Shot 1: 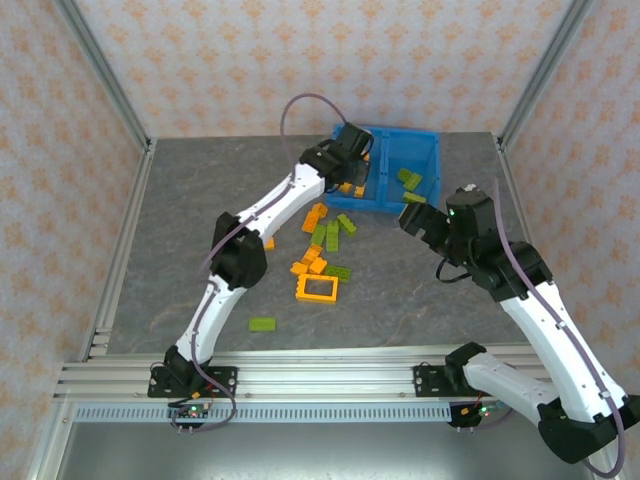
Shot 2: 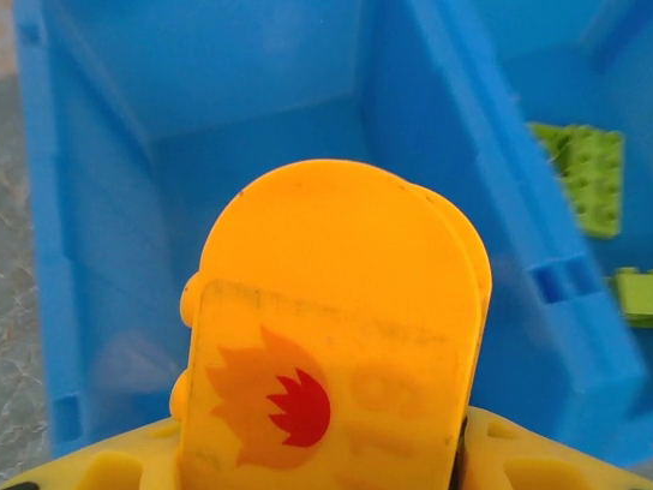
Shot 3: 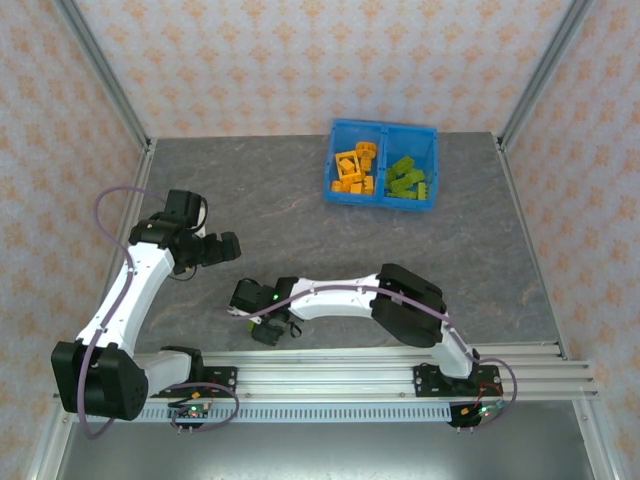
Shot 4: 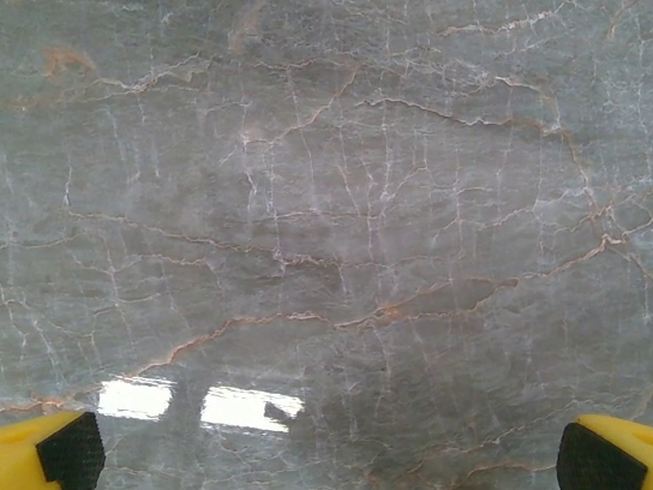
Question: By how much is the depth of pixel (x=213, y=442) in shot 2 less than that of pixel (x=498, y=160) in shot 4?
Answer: 16.8 cm

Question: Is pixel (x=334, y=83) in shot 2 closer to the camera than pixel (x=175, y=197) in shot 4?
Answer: no

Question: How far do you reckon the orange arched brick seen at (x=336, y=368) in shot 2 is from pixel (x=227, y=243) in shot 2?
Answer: approx. 2.3 cm

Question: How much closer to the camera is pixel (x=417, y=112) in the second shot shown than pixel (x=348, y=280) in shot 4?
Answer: 3.0 cm

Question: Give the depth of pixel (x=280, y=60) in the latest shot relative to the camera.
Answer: approx. 21.1 cm

